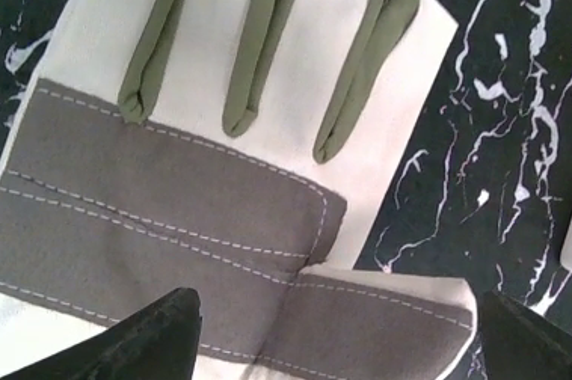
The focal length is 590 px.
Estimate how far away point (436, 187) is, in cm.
26.0
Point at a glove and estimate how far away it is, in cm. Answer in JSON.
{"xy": [270, 91], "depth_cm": 22.1}
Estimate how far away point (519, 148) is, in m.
0.273
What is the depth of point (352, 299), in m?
0.213
